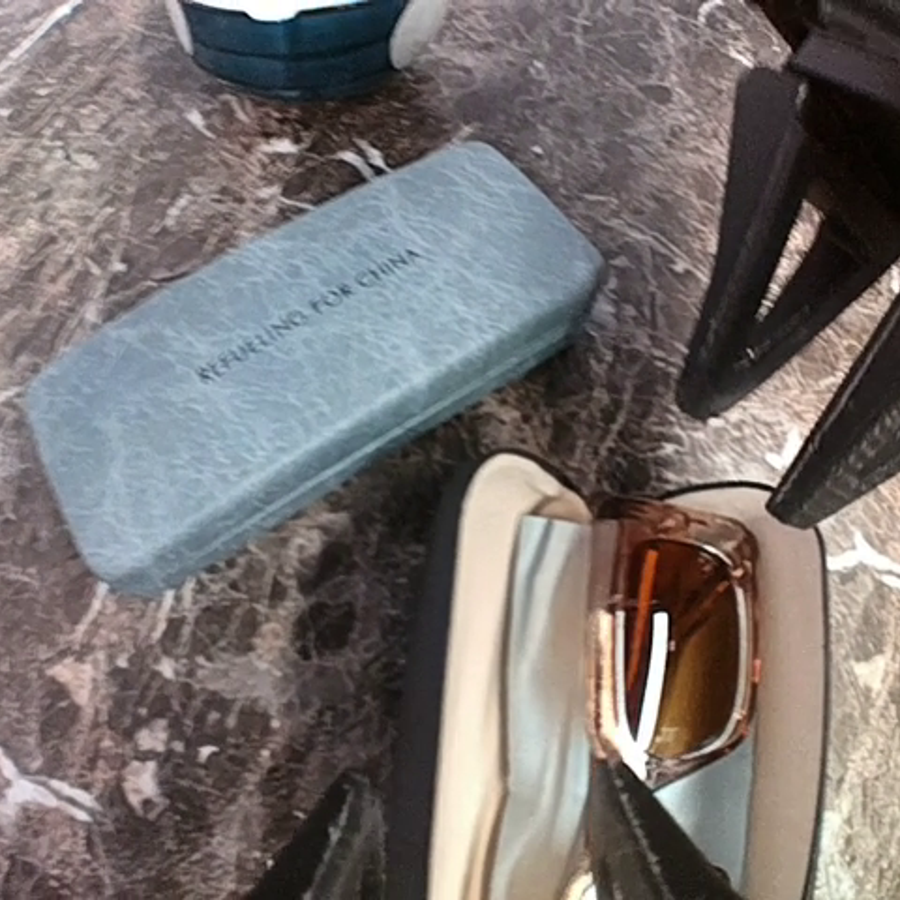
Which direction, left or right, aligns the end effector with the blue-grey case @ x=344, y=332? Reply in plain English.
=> Left.
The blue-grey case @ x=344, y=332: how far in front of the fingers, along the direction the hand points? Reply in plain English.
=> The blue-grey case @ x=344, y=332: 4 inches.
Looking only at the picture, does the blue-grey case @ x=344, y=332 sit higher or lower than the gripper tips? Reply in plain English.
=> The blue-grey case @ x=344, y=332 is higher in the picture.
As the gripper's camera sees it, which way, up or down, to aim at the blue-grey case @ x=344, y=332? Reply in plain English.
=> The gripper should go up.
